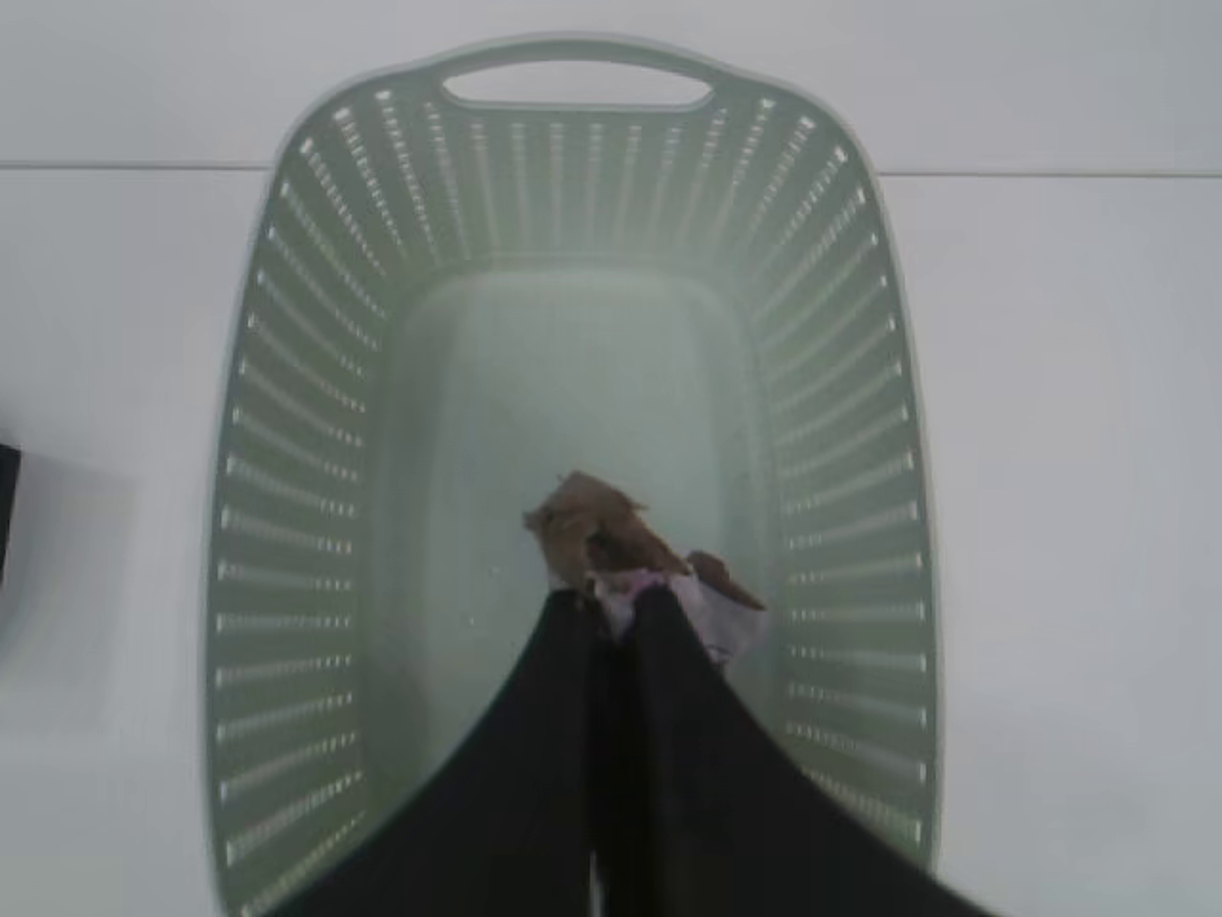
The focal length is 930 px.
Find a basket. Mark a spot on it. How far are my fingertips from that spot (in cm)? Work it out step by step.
Where the fingertips would meet: at (604, 618), depth ≈ 12.1 cm
Basket: at (289, 575), depth ≈ 23.4 cm
Forward = object depth - fingertip depth = 23.4 - 12.1 = 11.3 cm
Right of the fingertips ≈ -8.0 cm
Down from the fingertips ≈ 1.3 cm
Distance = √(forward² + right² + down²) = √(11.3² + (-8.0)² + 1.3²) = 13.9 cm
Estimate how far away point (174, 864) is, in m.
0.270
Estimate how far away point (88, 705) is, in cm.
27.9
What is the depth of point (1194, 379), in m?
0.324
